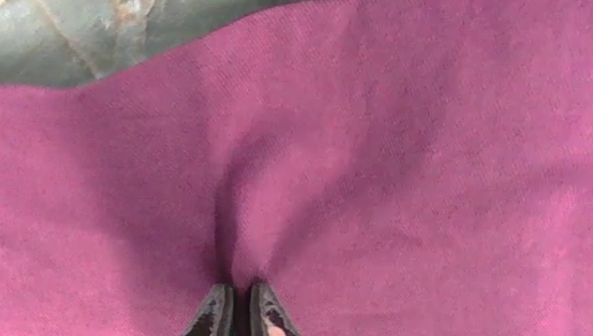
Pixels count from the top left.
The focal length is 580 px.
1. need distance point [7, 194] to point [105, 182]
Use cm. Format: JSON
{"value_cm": 2.4}
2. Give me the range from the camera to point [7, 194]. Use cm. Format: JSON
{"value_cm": 13.0}
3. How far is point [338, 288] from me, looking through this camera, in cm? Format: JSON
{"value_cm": 14.7}
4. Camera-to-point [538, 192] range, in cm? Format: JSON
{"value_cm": 14.2}
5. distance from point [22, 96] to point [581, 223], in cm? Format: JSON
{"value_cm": 13.6}
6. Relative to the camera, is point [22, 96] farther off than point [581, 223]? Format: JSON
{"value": false}
